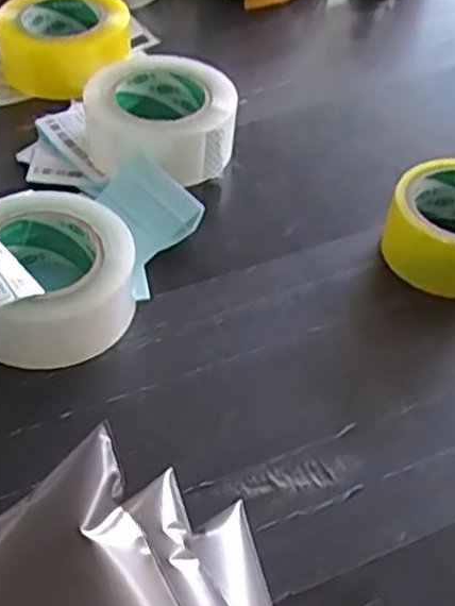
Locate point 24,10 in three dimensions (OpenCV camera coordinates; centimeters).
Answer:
(-16.4, -23.2, 62.7)

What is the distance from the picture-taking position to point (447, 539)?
41.3cm

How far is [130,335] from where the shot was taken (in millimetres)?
497

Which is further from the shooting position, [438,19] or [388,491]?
[438,19]

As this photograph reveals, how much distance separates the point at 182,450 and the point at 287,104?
355mm

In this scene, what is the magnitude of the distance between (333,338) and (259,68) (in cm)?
32.0

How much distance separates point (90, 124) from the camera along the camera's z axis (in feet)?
1.914

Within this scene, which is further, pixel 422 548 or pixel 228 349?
pixel 228 349

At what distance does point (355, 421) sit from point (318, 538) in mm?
85

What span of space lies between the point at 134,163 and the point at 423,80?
28.5 centimetres

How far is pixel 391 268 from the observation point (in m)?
0.553

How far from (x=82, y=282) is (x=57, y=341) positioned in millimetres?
40

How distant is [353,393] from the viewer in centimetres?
47.8

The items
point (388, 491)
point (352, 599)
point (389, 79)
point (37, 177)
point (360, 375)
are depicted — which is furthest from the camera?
point (389, 79)

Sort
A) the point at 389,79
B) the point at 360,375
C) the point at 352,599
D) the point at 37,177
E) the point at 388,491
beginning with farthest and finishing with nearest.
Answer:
1. the point at 389,79
2. the point at 37,177
3. the point at 360,375
4. the point at 388,491
5. the point at 352,599

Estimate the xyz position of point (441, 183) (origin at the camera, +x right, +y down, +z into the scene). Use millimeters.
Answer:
(149, -81, 564)

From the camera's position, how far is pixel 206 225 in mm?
580

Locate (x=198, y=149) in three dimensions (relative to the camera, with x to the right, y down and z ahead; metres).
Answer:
(-0.023, -0.111, 0.577)

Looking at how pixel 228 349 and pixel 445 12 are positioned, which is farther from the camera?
pixel 445 12

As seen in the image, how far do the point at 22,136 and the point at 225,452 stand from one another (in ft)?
1.023

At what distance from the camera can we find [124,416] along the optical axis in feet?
1.479

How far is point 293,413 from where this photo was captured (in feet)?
1.519

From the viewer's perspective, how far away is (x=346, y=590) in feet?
1.266
